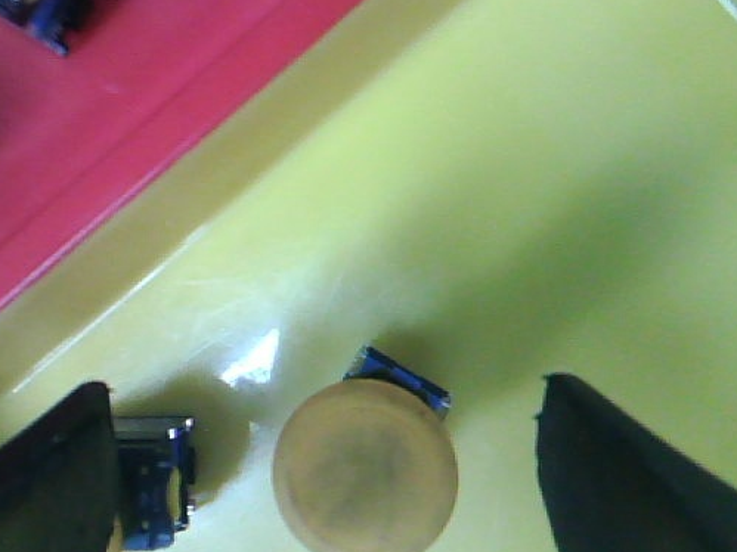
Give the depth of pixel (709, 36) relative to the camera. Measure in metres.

0.226

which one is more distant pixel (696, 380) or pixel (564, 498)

pixel (696, 380)

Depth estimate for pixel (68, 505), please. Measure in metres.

0.094

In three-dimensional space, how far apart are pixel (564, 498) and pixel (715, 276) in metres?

0.143

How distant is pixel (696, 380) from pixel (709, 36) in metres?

0.104

